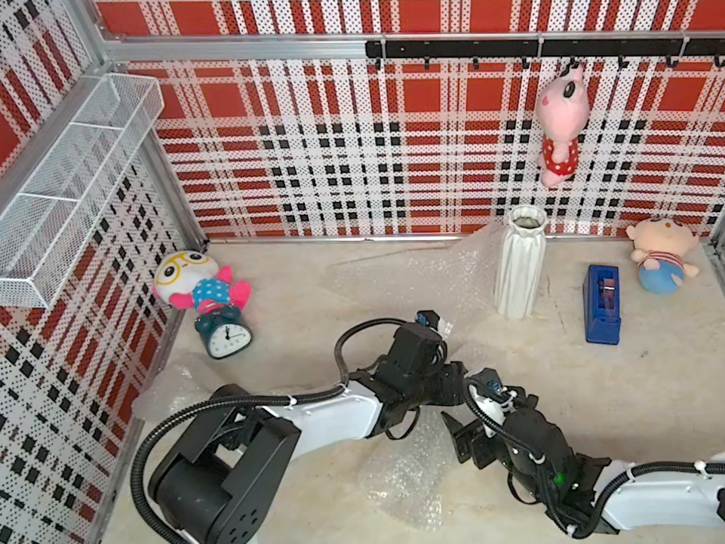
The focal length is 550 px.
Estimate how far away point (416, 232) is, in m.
1.289
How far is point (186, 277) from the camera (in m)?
1.078
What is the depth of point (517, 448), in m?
0.648
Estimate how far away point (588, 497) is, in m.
0.632
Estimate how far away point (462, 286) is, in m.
1.092
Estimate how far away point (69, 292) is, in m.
0.853
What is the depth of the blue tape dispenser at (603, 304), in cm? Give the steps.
Edges: (603, 266), (603, 343)
True span ~ 15.2 cm
Span in pixels = 343 - 266 = 77 px
Distance = focal length * true span / span in pixels = 550 * 15.2 / 77 = 108.6 cm
